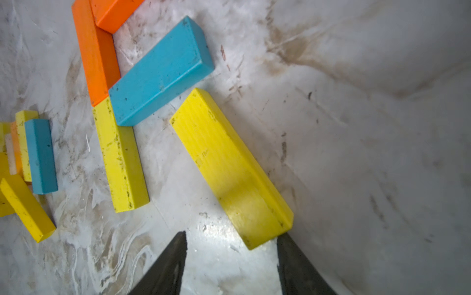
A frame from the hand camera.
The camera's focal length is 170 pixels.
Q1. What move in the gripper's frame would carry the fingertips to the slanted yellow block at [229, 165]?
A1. Left: 2 mm / up: 38 mm / forward: 15 mm

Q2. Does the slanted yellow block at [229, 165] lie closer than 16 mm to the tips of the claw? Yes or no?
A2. No

